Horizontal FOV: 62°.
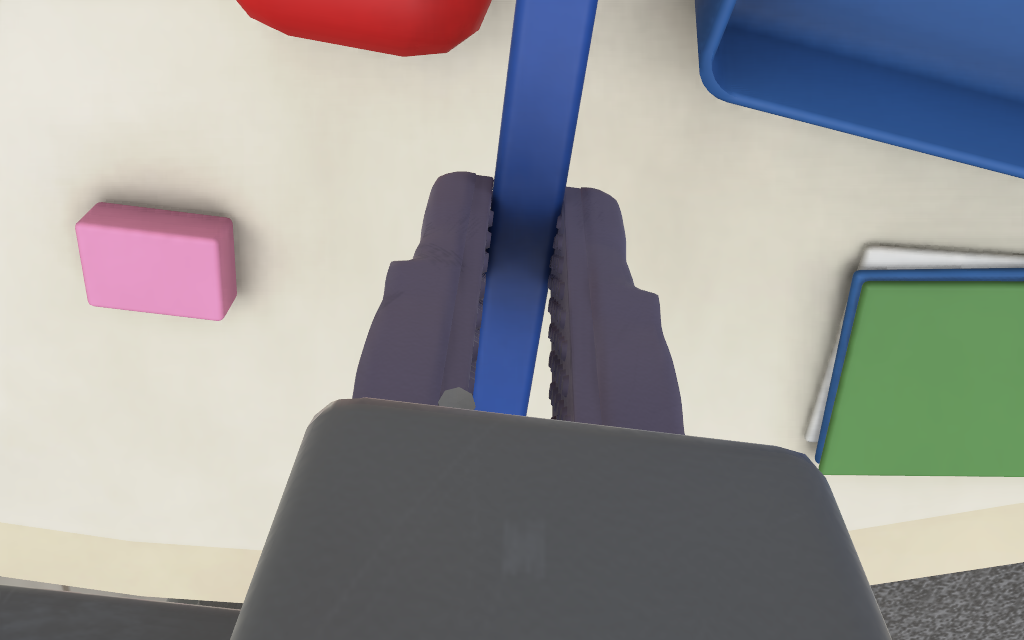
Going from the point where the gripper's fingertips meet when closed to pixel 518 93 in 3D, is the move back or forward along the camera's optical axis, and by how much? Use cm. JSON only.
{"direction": "back", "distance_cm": 2.4}

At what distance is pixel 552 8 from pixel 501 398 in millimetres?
79

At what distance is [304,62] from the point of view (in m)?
0.244

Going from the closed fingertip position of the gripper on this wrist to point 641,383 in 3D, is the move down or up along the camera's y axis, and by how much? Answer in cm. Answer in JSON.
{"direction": "down", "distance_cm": 2.8}

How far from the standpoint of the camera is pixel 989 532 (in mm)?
339

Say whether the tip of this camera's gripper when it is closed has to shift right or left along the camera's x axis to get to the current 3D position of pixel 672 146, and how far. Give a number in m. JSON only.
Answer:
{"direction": "right", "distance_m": 0.046}

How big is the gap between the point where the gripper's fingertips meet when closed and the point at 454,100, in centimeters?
9.5

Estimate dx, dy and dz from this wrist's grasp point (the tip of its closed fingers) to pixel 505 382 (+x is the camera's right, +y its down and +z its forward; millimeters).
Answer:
(-3, 32, 9)

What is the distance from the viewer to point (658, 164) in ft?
0.846

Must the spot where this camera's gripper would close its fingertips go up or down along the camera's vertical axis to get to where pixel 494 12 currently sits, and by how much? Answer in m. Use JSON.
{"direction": "up", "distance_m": 0.065}

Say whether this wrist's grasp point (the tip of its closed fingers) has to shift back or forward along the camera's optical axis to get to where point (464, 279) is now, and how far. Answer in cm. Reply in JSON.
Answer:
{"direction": "back", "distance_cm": 3.9}

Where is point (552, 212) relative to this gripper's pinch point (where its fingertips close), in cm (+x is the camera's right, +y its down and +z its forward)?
(0.5, 0.0, -1.2)

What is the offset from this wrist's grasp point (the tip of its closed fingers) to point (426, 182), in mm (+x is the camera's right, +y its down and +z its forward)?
(-28, -23, 96)

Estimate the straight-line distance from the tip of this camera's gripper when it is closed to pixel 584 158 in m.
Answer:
0.096

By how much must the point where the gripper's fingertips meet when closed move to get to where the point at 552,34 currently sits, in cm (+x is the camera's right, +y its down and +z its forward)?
(0.4, -2.6, -2.9)

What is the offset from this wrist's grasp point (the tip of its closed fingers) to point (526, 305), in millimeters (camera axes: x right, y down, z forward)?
(1, 17, -1)

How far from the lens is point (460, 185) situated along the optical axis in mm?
155

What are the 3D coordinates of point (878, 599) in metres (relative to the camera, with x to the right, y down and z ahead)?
(0.308, 0.235, 0.722)
